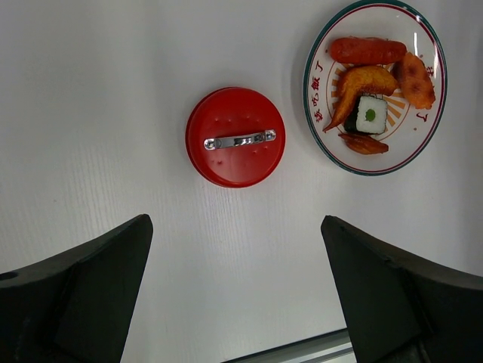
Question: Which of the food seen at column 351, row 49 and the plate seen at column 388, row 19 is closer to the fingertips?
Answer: The food is the nearer one.

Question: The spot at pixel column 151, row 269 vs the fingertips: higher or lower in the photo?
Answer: In the photo, the spot at pixel column 151, row 269 appears lower than the fingertips.

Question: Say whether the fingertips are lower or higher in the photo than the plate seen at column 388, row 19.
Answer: The fingertips are lower in the photo.

